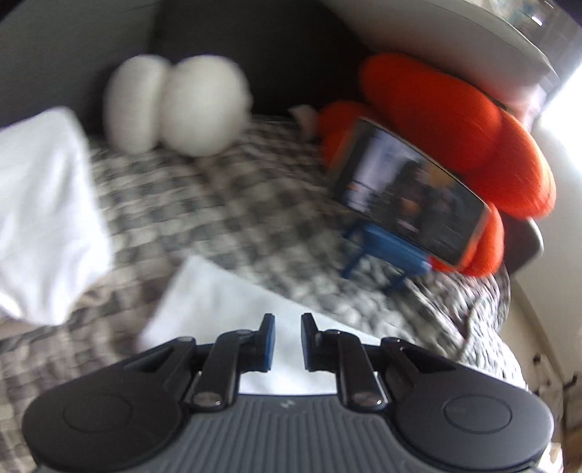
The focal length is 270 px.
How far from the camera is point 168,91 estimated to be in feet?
0.671

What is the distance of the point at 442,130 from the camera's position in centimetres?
23.7

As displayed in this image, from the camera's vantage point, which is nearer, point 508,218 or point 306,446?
point 306,446

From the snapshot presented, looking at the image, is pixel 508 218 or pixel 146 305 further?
pixel 508 218

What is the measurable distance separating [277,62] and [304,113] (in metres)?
0.100

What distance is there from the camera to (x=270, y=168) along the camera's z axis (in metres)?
0.286

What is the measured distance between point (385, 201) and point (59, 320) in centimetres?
25.0

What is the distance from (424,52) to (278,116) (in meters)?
0.264

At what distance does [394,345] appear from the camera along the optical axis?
0.294 feet

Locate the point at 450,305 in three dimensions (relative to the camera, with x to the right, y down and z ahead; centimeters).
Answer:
(20.9, 6.2, 29.8)

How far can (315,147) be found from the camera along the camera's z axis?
413 millimetres

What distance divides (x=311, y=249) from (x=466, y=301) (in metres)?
0.245

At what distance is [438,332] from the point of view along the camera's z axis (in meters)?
0.247

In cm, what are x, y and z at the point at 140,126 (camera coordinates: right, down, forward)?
(-14.4, -12.8, 21.7)

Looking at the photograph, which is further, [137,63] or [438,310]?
[438,310]

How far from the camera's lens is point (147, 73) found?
0.631 feet

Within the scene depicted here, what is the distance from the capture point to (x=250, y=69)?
1.085 feet
